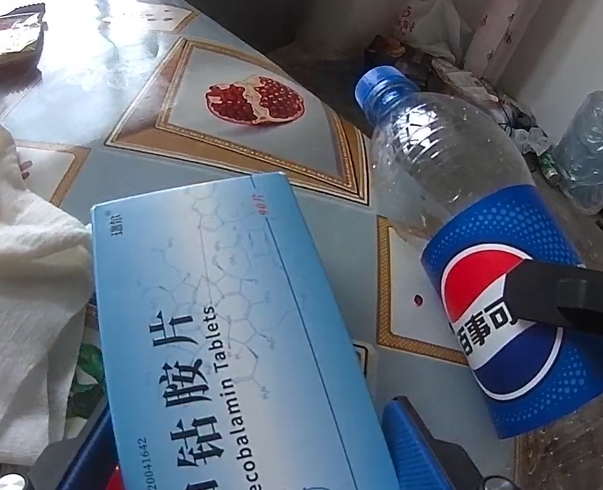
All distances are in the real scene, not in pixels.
**Question:** Please compute the straight-line distance between the spot at (497, 27) and the spot at (531, 450).
**Answer:** 58.5 inches

**Question:** What is the depth value of the spot at (487, 53)?
**Answer:** 49.7 inches

**Question:** How far away does the spot at (325, 51) sit from the point where this was shot?
**Answer:** 51.2 inches

**Question:** What depth does the camera see the spot at (531, 450) at?
**Answer:** 5.4 inches

**Question:** How far away from the viewer does the spot at (312, 39) sit?
**Answer:** 51.2 inches

**Question:** Distance from camera to the spot at (497, 27): does it exceed 23 inches? Write 1 for yes and 0 for no.
**Answer:** 1

